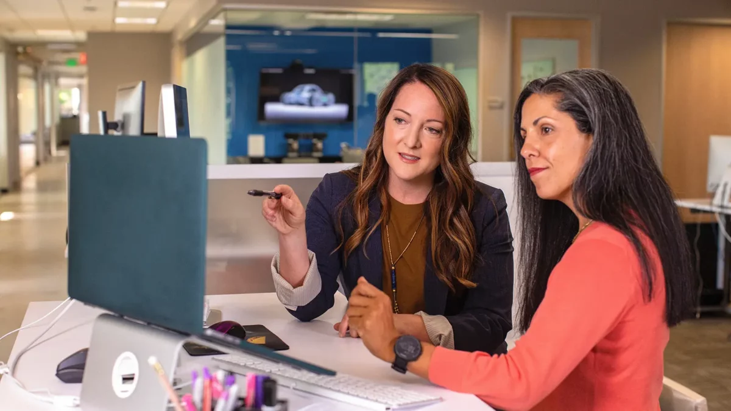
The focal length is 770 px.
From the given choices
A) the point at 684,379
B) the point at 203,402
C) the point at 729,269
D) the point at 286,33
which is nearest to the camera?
the point at 203,402

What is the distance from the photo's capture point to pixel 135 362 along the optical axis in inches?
48.1

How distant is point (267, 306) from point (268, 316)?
0.39ft

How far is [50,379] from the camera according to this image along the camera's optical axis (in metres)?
1.51

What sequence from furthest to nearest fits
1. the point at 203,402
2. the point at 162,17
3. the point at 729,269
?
the point at 162,17 > the point at 729,269 > the point at 203,402

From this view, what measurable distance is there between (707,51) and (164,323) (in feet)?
27.9

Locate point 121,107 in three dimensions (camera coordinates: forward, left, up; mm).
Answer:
(2617, 825, 331)

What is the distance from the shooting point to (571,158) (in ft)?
4.60

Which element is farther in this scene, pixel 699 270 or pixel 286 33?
pixel 286 33

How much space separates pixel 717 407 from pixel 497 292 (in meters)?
2.38

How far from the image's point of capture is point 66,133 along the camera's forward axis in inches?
1251

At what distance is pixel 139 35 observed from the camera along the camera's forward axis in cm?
1564

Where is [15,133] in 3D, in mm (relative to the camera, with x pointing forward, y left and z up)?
(15461, 6988, 1435)

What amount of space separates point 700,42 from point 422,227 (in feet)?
24.5

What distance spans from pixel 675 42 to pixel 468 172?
7.22 m

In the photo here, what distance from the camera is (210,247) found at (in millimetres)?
3059

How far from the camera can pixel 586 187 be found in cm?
138

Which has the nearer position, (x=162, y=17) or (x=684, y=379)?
(x=684, y=379)

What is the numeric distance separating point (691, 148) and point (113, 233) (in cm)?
813

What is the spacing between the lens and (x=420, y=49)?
8289mm

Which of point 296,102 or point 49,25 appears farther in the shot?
point 49,25

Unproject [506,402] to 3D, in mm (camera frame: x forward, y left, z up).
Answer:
(1285, -234, -327)

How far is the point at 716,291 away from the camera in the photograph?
238 inches
